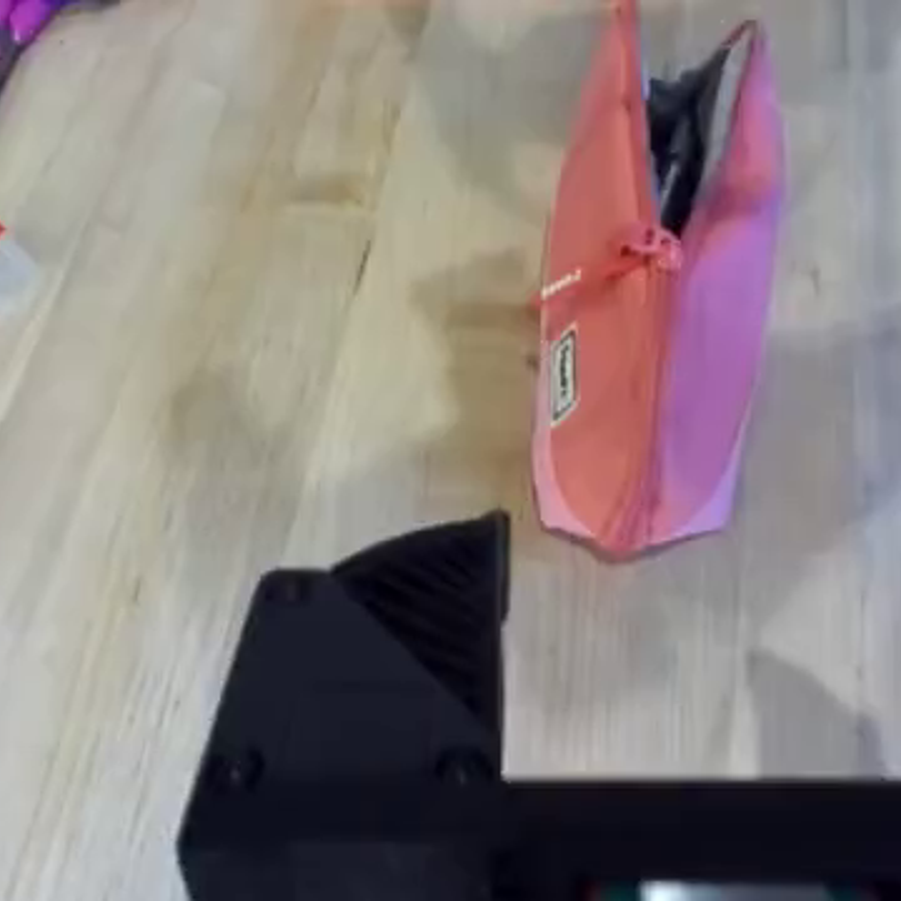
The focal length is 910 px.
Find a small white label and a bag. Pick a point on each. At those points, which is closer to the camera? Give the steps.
Small white label: pixel (561, 354), depth ≈ 34.6 cm
Bag: pixel (629, 364), depth ≈ 30.6 cm
Comparison: 30.6 < 34.6
Closer: bag
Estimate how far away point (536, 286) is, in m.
0.421
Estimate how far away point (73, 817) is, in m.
0.332
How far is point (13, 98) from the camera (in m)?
0.474
